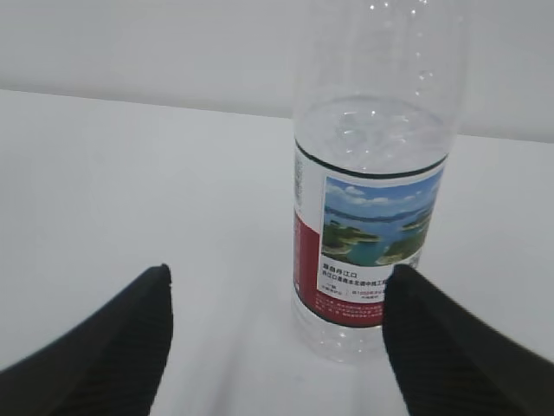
**Question:** The spot at (486, 360) and the spot at (35, 78): how much farther off is the second one? Report lengths in m. Use a full sentence.
**Answer:** The spot at (35, 78) is farther from the camera than the spot at (486, 360) by 0.426 metres.

**Question:** Relative to the camera, is the spot at (371, 341) farther off than the spot at (414, 222)?
**Answer:** Yes

**Question:** Work out how much farther the spot at (49, 73) lies from the camera than the spot at (269, 295) does. Report lengths in m. Use a full sentence.
**Answer:** From the viewpoint, the spot at (49, 73) is farther than the spot at (269, 295) by approximately 0.227 metres.

**Question:** From the camera, how far is the spot at (186, 276)? Report lengths in m. Use a full sentence.
**Answer:** The spot at (186, 276) is at a depth of 0.278 metres.

**Question:** How far from the spot at (35, 78) is the spot at (486, 360)? Report lengths in m. Use a full sentence.
**Answer:** As the crow flies, the spot at (486, 360) to the spot at (35, 78) is 0.558 metres.

**Question:** Estimate the true distance between the spot at (49, 73) and the spot at (269, 295). Report lengths in m. Use a full sentence.
**Answer:** distance from the spot at (49, 73) to the spot at (269, 295) is roughly 0.398 metres

**Question:** In the actual world, the spot at (414, 222) is how far from the spot at (371, 341)? Report lengths in m. Use a full sentence.
**Answer:** The spot at (371, 341) lies at a distance from the spot at (414, 222) of about 0.079 metres.

